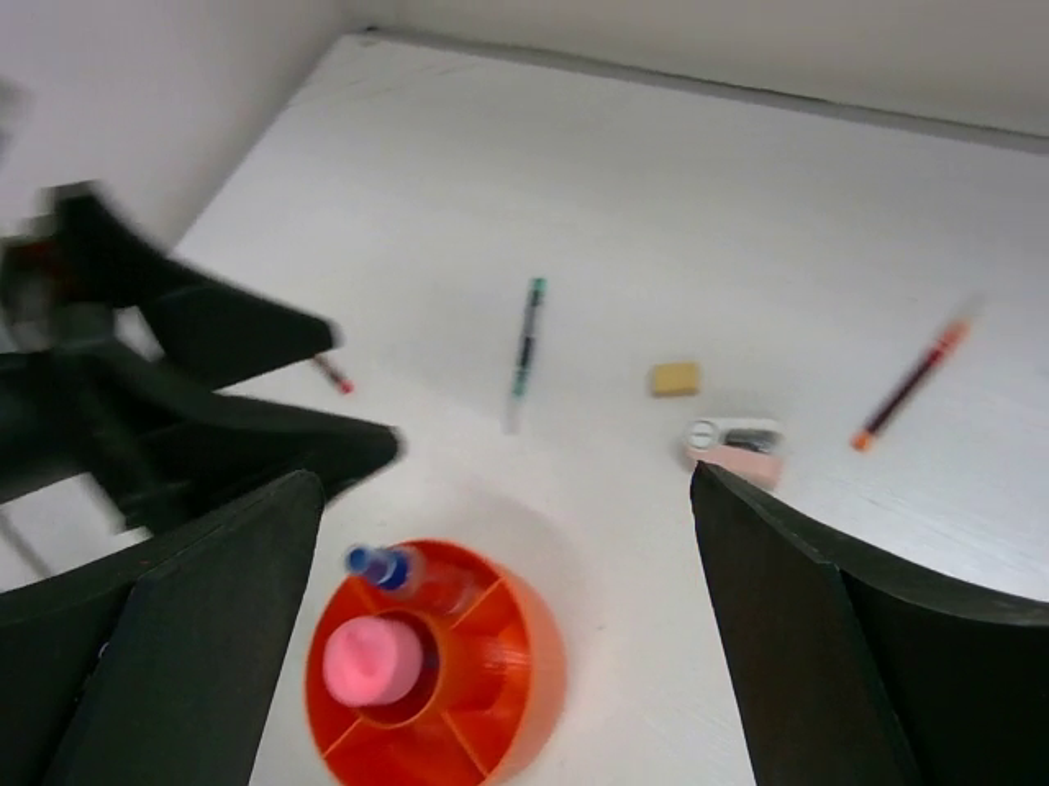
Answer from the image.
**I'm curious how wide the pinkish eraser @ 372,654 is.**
Somewhere near 0.049 m.

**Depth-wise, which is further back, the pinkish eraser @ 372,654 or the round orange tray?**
That's the round orange tray.

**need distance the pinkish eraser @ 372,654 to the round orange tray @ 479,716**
Roughly 0.103 m.

